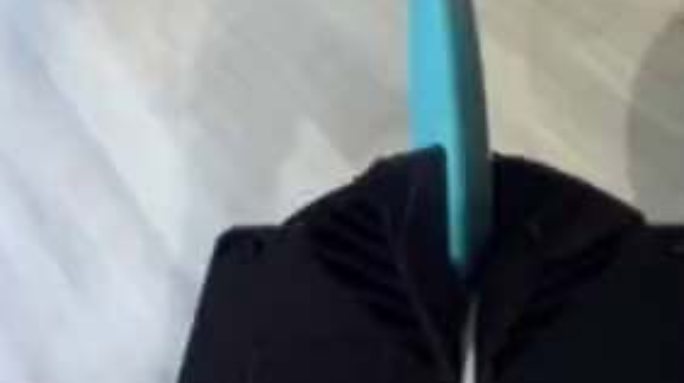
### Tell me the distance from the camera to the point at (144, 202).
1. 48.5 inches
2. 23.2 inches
2

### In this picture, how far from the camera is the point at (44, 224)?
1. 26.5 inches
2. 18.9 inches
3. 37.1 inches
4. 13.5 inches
1

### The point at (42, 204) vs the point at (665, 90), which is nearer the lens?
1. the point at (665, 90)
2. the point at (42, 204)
1

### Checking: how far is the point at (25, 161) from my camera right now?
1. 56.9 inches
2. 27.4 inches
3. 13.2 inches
2

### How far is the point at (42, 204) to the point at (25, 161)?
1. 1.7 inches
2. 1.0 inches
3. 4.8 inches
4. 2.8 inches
1

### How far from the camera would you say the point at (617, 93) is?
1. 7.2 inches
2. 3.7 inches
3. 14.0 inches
3

